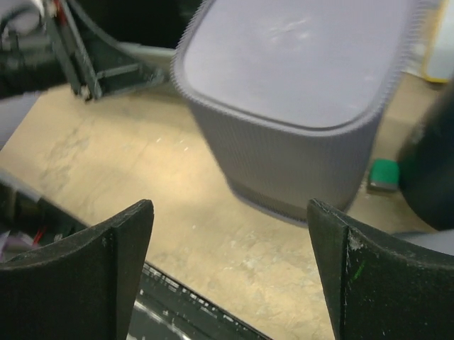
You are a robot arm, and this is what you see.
What is the current distance between the fingertips and the container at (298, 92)? (in centimetres) 12.5 centimetres.
